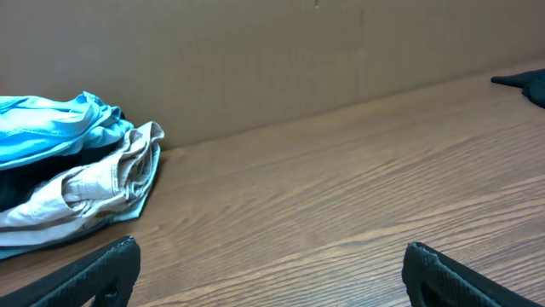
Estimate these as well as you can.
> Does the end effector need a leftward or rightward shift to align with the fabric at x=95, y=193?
Left.
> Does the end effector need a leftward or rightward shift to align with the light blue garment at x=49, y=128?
Left.
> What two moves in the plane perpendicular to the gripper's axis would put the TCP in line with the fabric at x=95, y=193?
Left: 22.2 centimeters, then down: 12.3 centimeters.
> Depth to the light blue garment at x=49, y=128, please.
32.4 centimeters.
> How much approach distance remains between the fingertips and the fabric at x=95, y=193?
21.5 centimeters.
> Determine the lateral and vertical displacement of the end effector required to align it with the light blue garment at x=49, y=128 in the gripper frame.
Left: 26.5 centimeters, then down: 4.3 centimeters.
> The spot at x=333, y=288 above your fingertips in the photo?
No.
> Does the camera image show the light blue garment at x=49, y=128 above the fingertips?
Yes.
